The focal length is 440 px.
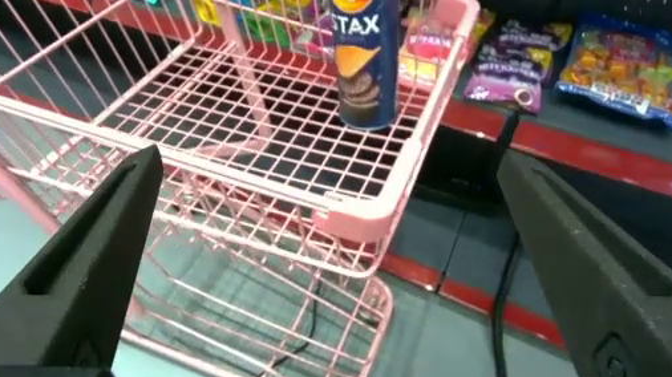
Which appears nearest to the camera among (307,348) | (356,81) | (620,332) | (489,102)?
(620,332)

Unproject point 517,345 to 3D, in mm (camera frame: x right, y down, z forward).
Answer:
(379, 331, 942)

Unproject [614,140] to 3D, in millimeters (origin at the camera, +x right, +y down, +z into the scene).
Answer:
(388, -68, 633)

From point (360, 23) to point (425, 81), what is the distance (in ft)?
1.040

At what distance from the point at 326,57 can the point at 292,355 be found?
59.2cm

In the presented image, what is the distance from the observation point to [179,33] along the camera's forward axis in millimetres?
792

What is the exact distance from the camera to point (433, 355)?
941 millimetres

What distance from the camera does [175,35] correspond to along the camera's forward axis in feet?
2.633

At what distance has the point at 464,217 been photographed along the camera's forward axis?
3.326ft

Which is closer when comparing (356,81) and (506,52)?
(356,81)

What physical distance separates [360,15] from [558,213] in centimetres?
32.1

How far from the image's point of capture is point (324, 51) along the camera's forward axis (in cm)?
71.7

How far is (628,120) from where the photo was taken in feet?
2.151

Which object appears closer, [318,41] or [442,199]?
[318,41]

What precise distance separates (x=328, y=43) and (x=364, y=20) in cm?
36.1

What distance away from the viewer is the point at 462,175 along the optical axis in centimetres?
102.1

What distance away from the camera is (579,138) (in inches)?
25.12

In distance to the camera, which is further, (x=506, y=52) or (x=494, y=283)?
(x=494, y=283)

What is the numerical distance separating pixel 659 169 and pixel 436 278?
44.6 cm

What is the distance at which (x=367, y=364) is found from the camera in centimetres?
81.6

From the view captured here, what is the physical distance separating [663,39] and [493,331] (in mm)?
601

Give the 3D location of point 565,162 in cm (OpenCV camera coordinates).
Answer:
(33.4, -3.8, 65.7)

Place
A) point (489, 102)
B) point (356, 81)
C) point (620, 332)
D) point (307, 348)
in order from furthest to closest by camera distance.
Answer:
point (307, 348), point (489, 102), point (356, 81), point (620, 332)
